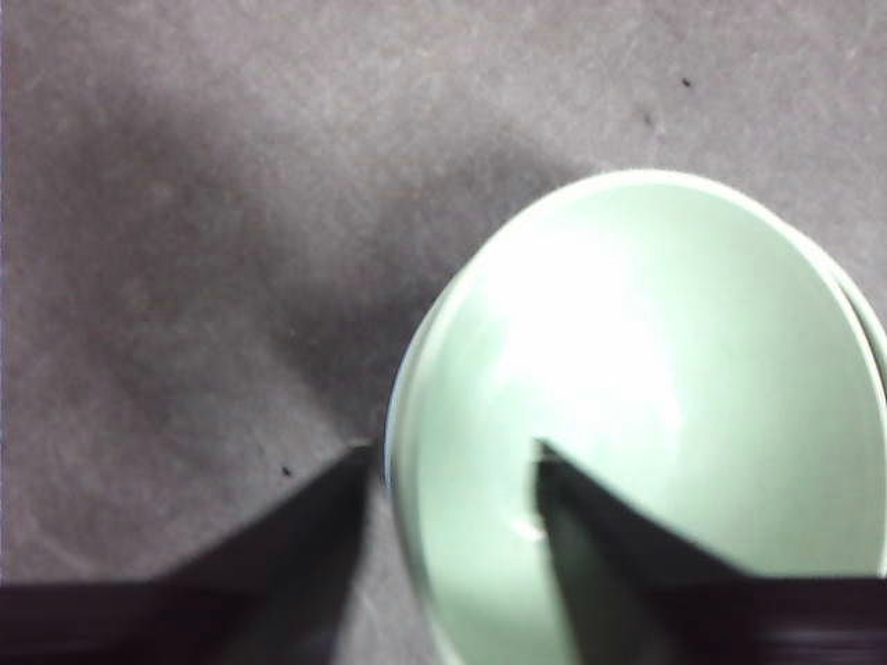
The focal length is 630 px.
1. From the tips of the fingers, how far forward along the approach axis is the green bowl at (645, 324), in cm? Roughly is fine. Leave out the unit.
8
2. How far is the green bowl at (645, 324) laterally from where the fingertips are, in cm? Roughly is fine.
6 right
